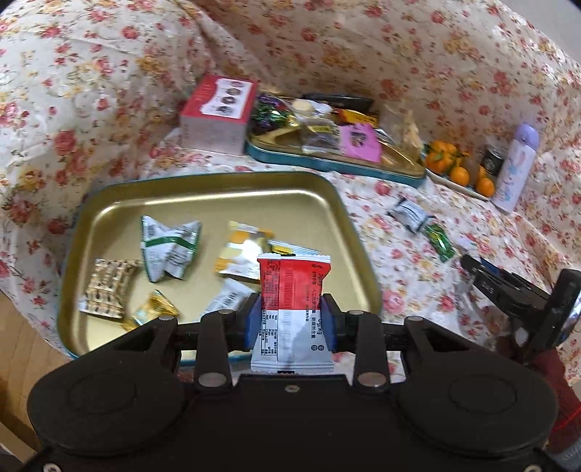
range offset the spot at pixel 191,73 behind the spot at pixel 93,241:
5 inches.
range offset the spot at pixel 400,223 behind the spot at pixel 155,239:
5 inches.
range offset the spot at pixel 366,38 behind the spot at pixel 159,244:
5 inches.
